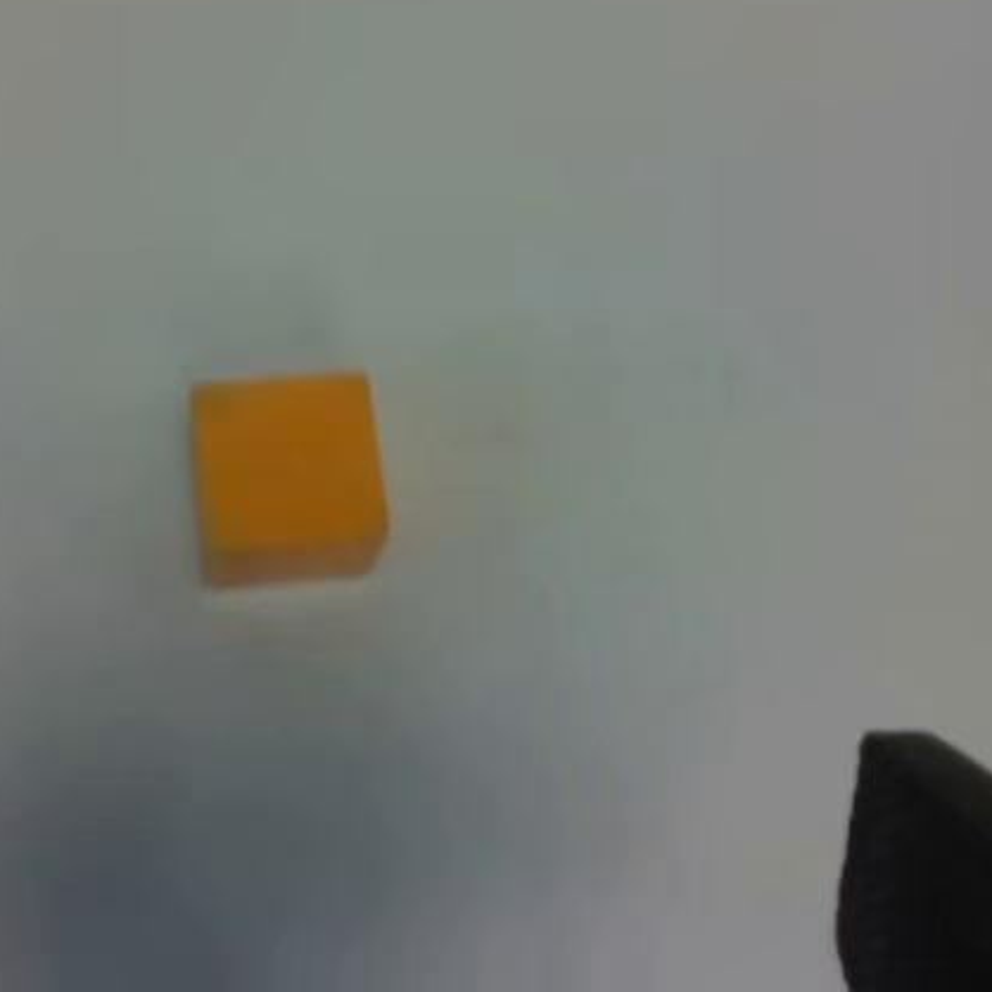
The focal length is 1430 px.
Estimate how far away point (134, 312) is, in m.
0.358
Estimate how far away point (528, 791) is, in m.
0.326
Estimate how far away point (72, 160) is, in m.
0.373
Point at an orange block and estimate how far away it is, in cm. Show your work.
Location: (285, 447)
Edges: (282, 377), (298, 578)
Size in pixels = sqrt((298 - 282)^2 + (578 - 377)^2) = 202 px
Actual size: about 4.6 cm
Depth = focal length * actual size / size in pixels = 1430 * 4.6 / 202 = 32.6 cm
